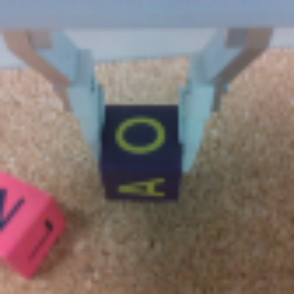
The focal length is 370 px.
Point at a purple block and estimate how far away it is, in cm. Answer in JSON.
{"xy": [141, 152], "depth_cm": 18.2}
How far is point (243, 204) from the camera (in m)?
0.215
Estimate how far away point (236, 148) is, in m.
0.237
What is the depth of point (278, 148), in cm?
23.6
